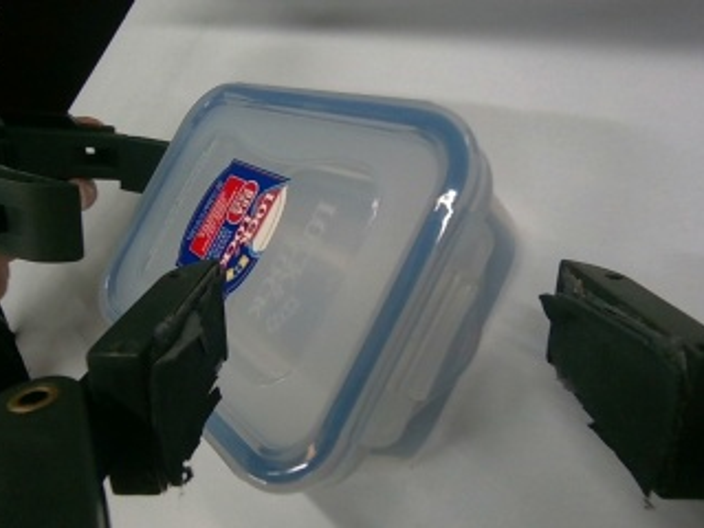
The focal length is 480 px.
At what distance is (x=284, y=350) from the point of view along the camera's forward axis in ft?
0.358

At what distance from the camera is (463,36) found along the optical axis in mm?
179

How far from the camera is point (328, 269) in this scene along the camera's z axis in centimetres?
10.9

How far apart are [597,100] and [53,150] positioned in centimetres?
20.3

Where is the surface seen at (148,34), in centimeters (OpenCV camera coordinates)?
(-15.7, -17.8, 36.6)

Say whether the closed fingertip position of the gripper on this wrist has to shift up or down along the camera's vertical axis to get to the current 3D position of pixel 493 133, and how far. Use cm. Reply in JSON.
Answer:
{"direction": "up", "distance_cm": 4.9}

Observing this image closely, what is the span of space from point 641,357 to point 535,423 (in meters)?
0.056

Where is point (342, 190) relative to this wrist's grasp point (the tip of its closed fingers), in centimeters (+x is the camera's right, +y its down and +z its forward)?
(-1.0, -2.4, 0.3)

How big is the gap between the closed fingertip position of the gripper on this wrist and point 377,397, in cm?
2.6

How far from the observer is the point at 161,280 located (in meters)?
0.086

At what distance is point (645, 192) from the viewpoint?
4.90 inches

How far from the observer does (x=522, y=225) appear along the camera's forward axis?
0.462 feet

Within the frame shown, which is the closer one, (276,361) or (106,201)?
(276,361)

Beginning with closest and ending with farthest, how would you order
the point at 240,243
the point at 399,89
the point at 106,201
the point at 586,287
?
the point at 586,287 < the point at 240,243 < the point at 399,89 < the point at 106,201

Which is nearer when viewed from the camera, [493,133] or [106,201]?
[493,133]

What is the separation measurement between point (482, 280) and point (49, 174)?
0.594ft

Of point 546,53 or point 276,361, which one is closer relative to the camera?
point 276,361

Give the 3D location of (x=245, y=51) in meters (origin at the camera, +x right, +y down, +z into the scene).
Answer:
(-0.061, -0.121, 0.272)

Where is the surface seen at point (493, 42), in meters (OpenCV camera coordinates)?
(0.050, -0.079, 0.170)

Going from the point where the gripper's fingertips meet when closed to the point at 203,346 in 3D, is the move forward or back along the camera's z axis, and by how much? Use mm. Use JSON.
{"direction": "back", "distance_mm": 30}

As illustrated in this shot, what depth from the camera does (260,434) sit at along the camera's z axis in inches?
4.18

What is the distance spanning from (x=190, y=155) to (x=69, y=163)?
0.240 feet

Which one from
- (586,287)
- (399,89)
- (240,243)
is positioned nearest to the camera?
(586,287)

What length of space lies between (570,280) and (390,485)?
82 millimetres

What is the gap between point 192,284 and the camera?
3.32 inches

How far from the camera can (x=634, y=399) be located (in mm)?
74

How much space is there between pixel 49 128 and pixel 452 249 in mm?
191
